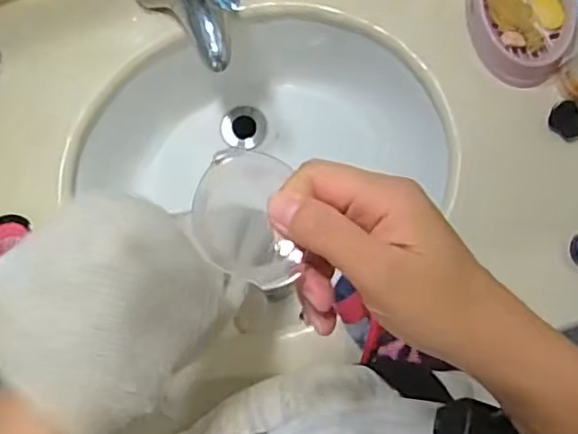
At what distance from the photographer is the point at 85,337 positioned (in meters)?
0.32

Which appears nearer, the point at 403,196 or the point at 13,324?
the point at 403,196

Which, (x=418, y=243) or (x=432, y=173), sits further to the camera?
(x=432, y=173)

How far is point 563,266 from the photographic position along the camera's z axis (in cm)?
64.4

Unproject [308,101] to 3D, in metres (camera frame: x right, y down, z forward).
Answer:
(0.026, -0.152, 0.786)

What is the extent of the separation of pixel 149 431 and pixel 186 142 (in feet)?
1.58

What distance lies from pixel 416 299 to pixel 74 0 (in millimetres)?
602

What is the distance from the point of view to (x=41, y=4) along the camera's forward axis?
2.251 ft

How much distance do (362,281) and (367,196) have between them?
39mm

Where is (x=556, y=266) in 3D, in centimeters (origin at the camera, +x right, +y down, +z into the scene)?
(28.7, 5.2, 64.9)

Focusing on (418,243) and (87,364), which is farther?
(87,364)

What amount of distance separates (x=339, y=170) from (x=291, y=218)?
0.114 feet

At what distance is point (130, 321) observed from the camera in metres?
0.33

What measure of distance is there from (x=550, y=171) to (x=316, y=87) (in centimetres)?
30.2

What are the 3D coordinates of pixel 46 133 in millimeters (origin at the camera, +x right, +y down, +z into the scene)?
(-270, -94, 674)

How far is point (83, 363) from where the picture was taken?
0.31m

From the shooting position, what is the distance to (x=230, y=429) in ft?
1.41

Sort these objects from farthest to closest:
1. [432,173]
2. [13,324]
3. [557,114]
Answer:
1. [432,173]
2. [557,114]
3. [13,324]

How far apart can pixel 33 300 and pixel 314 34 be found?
1.737 ft

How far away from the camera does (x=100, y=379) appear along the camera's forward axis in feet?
1.04

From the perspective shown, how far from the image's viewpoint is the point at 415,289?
0.27 metres

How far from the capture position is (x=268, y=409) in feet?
1.45

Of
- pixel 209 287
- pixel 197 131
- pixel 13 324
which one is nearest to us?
pixel 13 324
